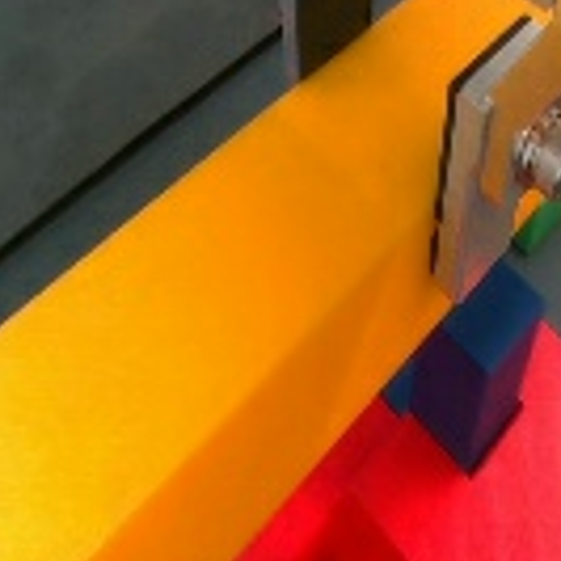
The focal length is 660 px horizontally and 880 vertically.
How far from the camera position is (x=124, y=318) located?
11.3 centimetres

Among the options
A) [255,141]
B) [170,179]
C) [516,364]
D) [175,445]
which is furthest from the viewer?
[170,179]

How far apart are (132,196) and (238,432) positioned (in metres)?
0.308

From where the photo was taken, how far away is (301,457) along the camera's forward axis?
12.4 cm

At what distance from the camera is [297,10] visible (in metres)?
0.131

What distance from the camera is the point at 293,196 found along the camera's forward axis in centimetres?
12.5

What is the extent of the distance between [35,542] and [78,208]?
320mm

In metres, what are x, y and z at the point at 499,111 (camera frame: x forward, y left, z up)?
(0.103, -0.035, 0.020)

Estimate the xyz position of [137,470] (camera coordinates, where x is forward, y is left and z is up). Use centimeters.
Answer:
(9.9, 2.1, -2.1)

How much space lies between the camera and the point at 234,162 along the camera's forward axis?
0.428 feet

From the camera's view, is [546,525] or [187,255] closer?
[187,255]

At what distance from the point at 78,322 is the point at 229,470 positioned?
31 mm

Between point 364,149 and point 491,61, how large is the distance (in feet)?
0.100

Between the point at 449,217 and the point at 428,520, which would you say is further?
the point at 428,520

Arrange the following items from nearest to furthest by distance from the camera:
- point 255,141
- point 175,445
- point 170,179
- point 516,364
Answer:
point 175,445 → point 255,141 → point 516,364 → point 170,179

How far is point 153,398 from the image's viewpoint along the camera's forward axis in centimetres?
10.5

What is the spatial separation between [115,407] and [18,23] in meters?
0.323

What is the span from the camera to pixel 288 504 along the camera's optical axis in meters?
0.255

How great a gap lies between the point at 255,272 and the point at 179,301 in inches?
0.53

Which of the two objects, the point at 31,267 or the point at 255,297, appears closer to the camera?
the point at 255,297

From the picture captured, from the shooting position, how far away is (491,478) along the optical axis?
239mm

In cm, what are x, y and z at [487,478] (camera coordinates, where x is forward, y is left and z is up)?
(23.9, -7.8, -5.6)

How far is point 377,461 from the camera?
9.74 inches
